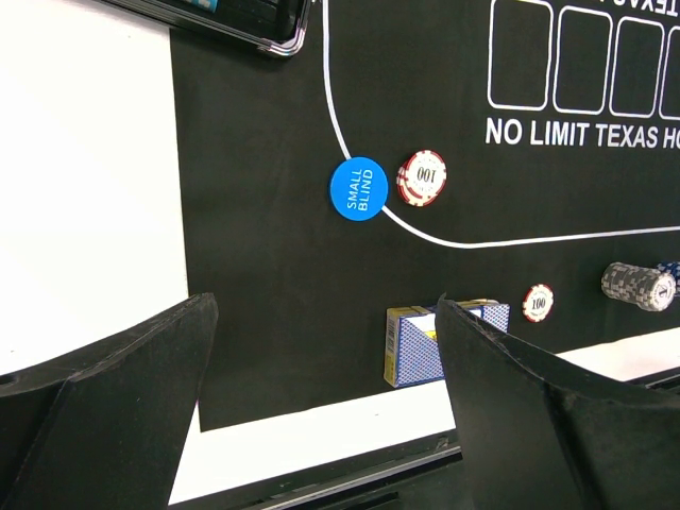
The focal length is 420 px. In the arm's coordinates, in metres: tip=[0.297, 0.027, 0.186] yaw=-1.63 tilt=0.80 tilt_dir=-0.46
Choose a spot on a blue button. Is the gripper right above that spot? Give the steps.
Blue button: at (359, 188)
Where the gripper would land: (246, 246)
Gap right in the image ≈ 0.090 m
Gap up in the image ≈ 0.043 m
Image right, in the arm's axes = (cos(yaw), sin(yaw)) = (cos(-1.63), sin(-1.63)) = (-0.059, -0.998)
Image up, in the arm's axes = (-sin(yaw), cos(yaw)) = (0.998, -0.059)
Move = gap right * image right + gap up * image up = 0.090 * (-0.059, -0.998) + 0.043 * (0.998, -0.059) = (0.038, -0.092) m
Target = tip + move = (0.297, 0.027) + (0.038, -0.092) = (0.335, -0.065) m
Length of the move = sqrt(0.038^2 + (-0.092)^2) = 0.100 m
Lined up (within 0.02 m)? 0.100 >= 0.02, so no
